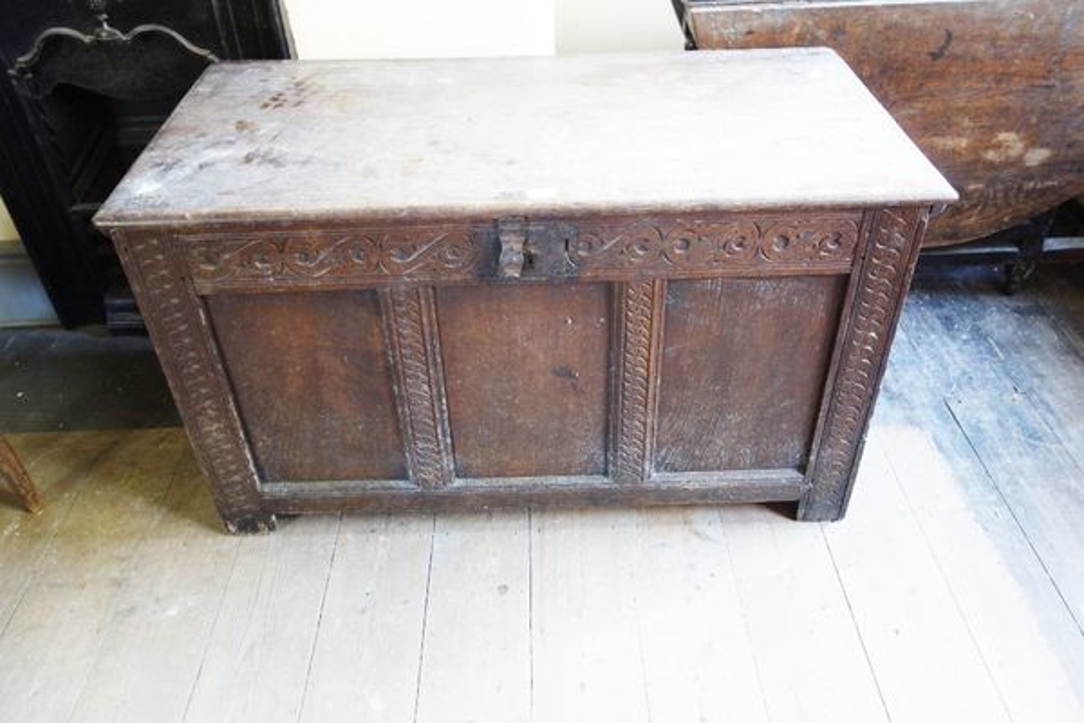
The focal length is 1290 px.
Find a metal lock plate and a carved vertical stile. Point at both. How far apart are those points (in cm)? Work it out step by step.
Metal lock plate: pixel (535, 248), depth ≈ 197.9 cm
Carved vertical stile: pixel (860, 360), depth ≈ 214.1 cm
Gap in the image plane ≈ 56.4 cm
Depth gap = 214.1 - 197.9 = 16.2 cm
Distance = √(gap in the image plane² + depth gap²) = √(56.4² + 16.2²) = 58.7 cm
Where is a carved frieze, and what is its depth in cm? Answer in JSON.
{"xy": [481, 252], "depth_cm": 199.8}
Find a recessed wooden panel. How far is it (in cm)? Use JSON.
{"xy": [311, 384], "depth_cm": 217.1}
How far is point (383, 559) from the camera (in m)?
2.353
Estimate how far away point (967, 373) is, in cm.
273.4
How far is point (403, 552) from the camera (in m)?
2.365
